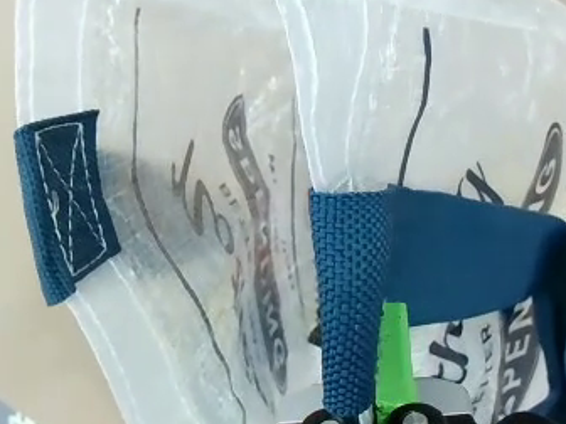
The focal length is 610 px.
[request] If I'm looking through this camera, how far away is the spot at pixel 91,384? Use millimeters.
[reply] 520 mm
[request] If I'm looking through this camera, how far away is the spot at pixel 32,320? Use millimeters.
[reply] 539 mm
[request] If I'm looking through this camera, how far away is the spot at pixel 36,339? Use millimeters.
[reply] 541 mm
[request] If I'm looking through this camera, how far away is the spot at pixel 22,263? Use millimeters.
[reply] 534 mm
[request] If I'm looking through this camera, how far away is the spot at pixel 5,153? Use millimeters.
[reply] 527 mm
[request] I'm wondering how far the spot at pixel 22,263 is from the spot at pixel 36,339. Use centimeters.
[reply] 7.3 cm
